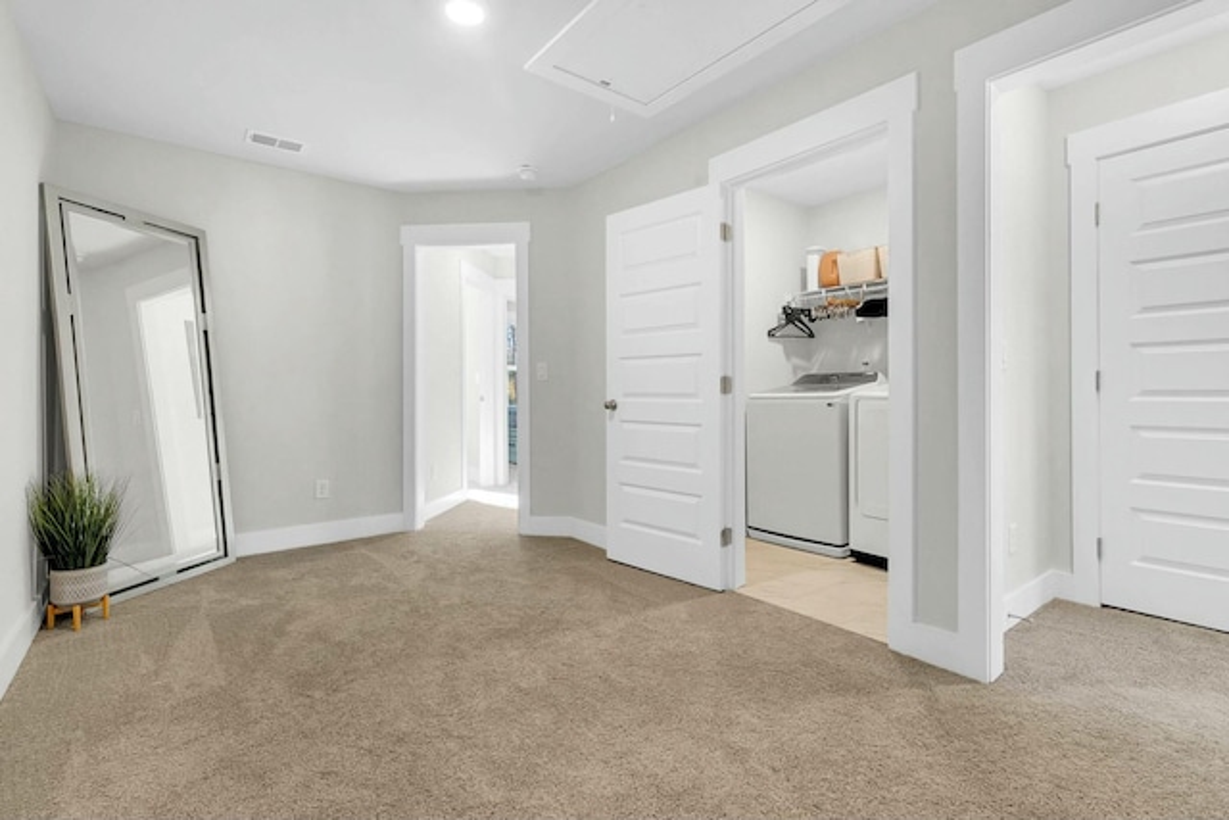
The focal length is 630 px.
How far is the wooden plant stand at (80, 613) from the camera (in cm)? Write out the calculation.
Edges: (45, 619), (110, 609)
Physical span: about 26.5 cm
Span in the image = sqrt((110 - 45)^2 + (619 - 609)^2) = 66 px
Depth = focal length * physical span / span in the image = 630 * 26.5 / 66 = 253.0 cm
